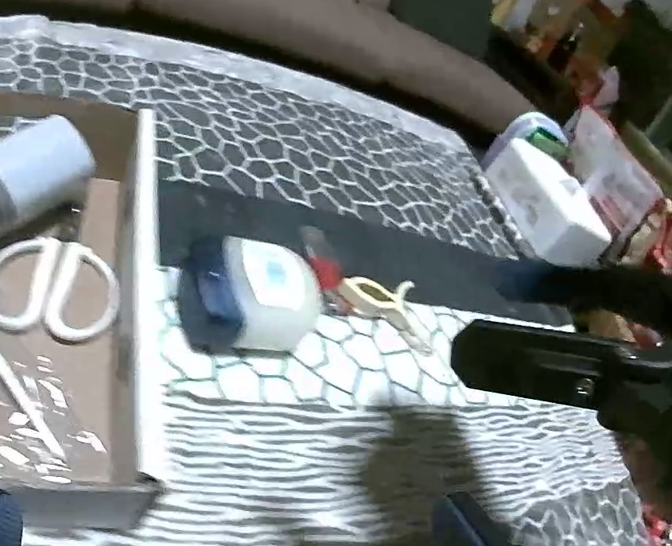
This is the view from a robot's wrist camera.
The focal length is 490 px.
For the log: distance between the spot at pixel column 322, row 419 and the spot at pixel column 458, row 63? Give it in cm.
~136.6 cm

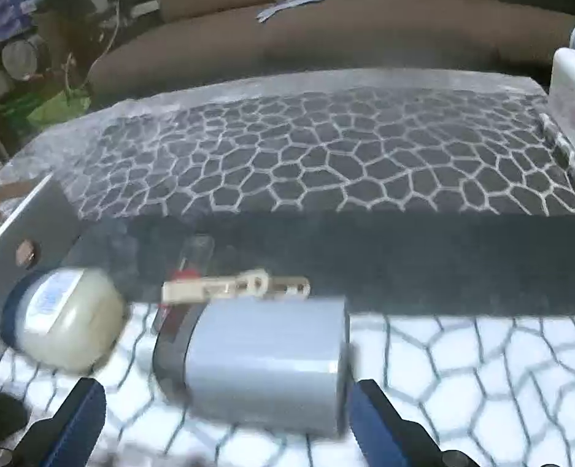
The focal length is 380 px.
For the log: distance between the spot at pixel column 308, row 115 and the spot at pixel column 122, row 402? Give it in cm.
~34.0 cm

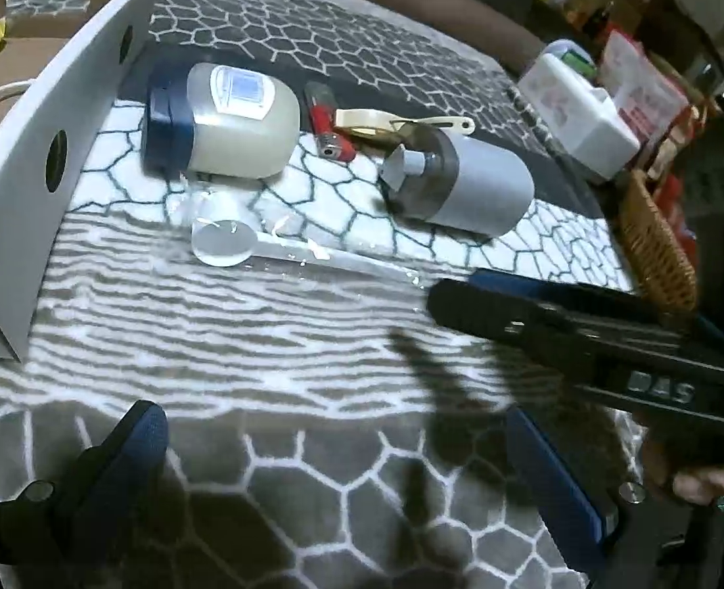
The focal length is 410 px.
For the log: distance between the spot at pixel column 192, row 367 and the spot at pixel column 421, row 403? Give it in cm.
~9.8 cm

